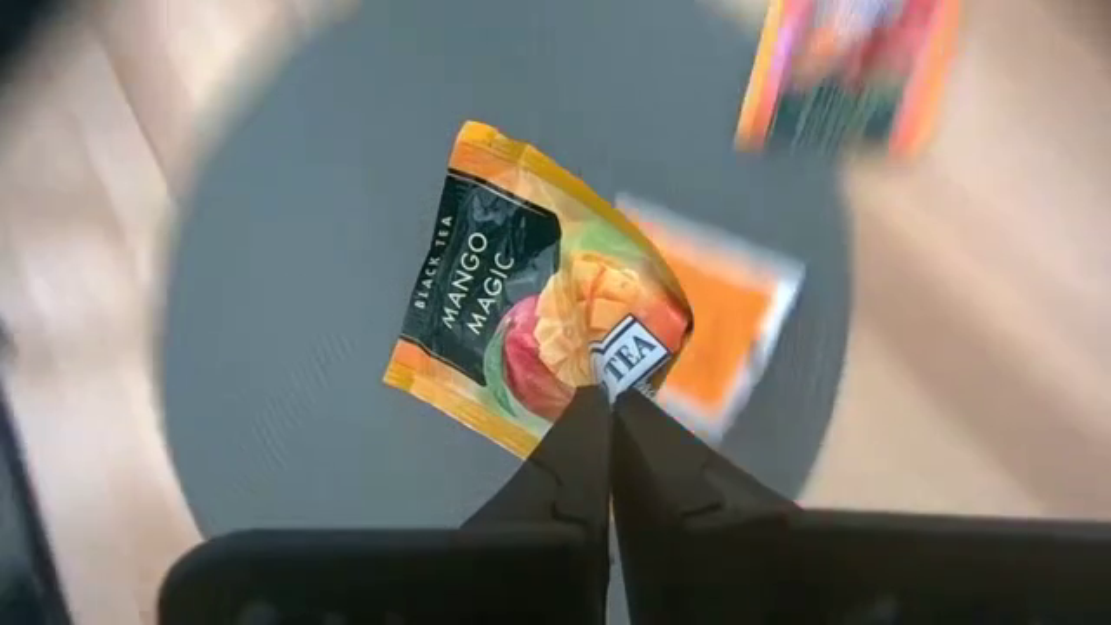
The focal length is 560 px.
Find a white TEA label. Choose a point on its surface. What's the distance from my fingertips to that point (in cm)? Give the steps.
Where the fingertips would meet: pixel (604, 411), depth ≈ 10.9 cm
White TEA label: pixel (629, 353), depth ≈ 11.4 cm
Forward = object depth - fingertip depth = 11.4 - 10.9 = 0.5 cm
Right of the fingertips ≈ 0.6 cm
Down from the fingertips ≈ -1.1 cm
Straight-line distance = √(forward² + right² + down²) = √(0.5² + 0.6² + (-1.1)²) = 1.3 cm
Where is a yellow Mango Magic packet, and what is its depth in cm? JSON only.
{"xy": [528, 297], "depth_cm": 12.4}
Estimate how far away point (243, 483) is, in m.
0.297
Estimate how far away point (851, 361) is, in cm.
20.2
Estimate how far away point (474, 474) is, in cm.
24.9
